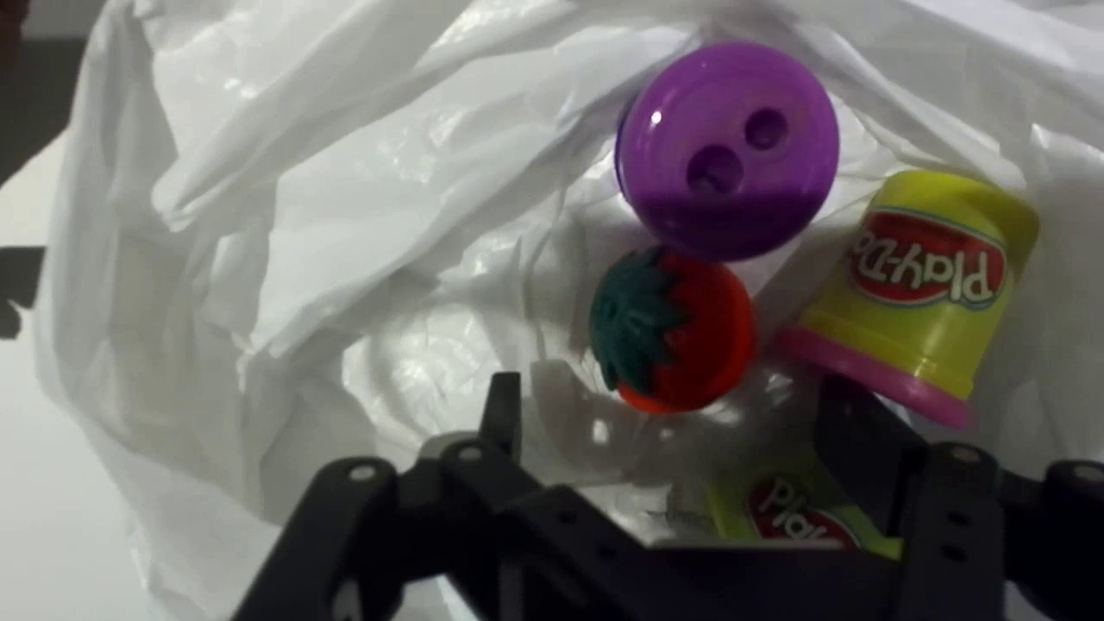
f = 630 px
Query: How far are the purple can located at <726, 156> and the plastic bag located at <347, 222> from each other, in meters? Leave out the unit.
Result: 0.093
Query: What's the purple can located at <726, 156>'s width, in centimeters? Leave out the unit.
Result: 4.4
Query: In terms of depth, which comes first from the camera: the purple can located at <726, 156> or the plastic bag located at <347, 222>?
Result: purple can
